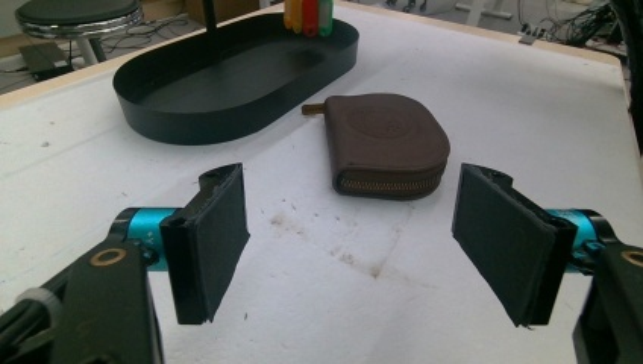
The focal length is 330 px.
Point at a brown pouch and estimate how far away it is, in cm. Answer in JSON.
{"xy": [387, 143], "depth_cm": 23.2}
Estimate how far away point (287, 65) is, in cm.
38.7
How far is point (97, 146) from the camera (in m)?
0.261
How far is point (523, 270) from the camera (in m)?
0.077
